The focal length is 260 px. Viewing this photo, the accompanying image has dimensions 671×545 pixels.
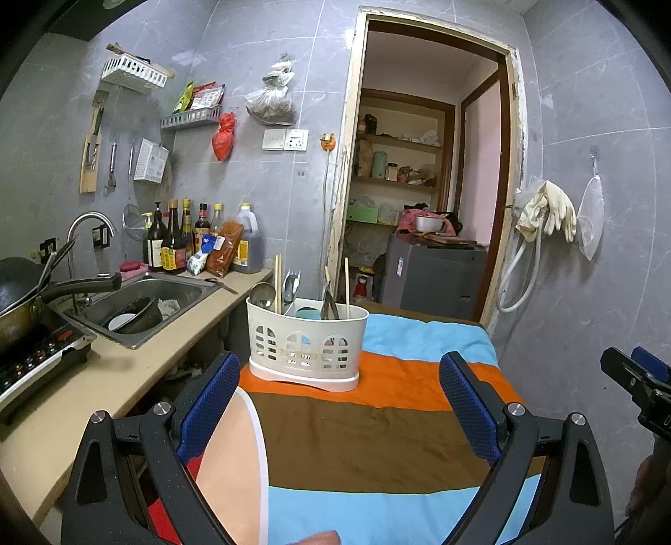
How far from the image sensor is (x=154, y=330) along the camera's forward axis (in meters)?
0.450

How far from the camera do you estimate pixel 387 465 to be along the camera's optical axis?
251 millimetres

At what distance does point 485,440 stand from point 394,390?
0.374 metres

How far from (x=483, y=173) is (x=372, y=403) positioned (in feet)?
5.474

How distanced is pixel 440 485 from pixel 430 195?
2308 mm

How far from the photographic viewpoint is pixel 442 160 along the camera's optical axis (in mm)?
1940

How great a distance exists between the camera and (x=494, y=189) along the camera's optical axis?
1266 mm

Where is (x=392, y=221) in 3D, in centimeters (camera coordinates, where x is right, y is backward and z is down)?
(48.2, -215.4, -53.5)

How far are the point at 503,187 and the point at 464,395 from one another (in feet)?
3.839

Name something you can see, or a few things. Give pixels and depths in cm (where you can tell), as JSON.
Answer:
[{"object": "counter", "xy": [105, 377]}, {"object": "open doorway", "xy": [420, 201], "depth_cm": 216.1}, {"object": "sink", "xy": [139, 306]}, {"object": "striped cloth", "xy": [378, 428], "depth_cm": 31.7}, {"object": "white slotted utensil holder", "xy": [305, 344], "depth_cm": 36.8}, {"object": "pan", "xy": [25, 289]}]

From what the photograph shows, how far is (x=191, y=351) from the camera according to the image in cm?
51.1

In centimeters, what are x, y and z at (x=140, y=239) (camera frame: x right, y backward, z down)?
(-76.5, -77.7, -17.0)

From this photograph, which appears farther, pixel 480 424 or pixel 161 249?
pixel 161 249

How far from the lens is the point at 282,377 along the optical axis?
1.273 ft

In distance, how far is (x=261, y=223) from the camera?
95.2cm

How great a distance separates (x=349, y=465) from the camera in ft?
0.828

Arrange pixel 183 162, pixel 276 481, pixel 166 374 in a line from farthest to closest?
pixel 183 162 > pixel 166 374 > pixel 276 481

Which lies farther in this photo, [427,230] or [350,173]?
[427,230]
